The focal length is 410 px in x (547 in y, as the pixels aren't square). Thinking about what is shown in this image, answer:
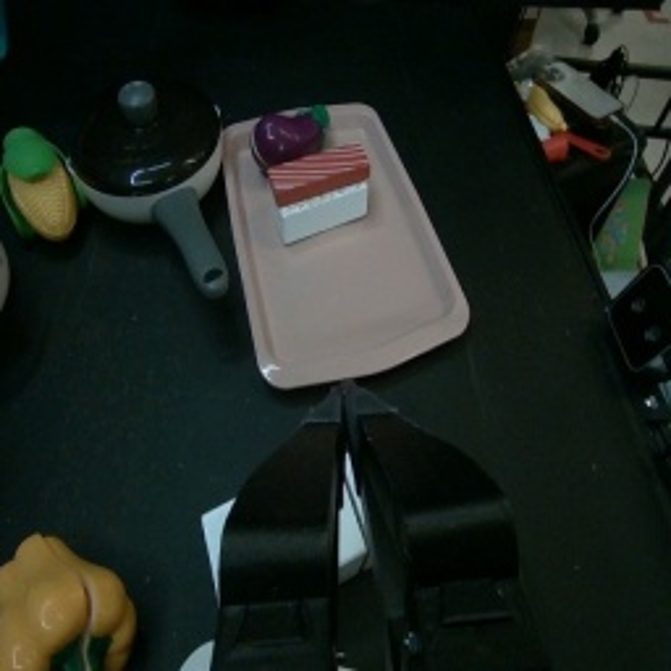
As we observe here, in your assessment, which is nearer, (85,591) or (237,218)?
(85,591)

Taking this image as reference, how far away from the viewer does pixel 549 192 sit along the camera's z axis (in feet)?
1.211

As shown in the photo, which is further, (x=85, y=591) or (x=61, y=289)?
(x=61, y=289)

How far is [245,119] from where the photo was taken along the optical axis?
0.401 m

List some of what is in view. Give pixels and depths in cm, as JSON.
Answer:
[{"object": "pink tray", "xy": [365, 276], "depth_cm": 31.5}, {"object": "small pot", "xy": [148, 155], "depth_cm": 29.8}]

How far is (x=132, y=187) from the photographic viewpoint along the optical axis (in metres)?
0.293

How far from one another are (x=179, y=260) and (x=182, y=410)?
0.328ft

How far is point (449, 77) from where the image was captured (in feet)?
1.461

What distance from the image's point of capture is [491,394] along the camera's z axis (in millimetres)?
276

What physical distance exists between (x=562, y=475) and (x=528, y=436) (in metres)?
0.026

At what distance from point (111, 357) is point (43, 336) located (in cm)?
5.3

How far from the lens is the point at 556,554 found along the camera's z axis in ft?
0.759

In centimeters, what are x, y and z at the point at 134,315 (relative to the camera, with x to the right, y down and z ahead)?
(-14.6, -1.2, 29.7)

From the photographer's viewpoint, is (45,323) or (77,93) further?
(77,93)

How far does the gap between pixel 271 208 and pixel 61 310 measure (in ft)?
0.546

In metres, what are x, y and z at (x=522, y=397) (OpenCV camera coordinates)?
(0.125, 0.030, 0.275)

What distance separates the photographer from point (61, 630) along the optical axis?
0.169 m

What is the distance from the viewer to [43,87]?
1.358 ft
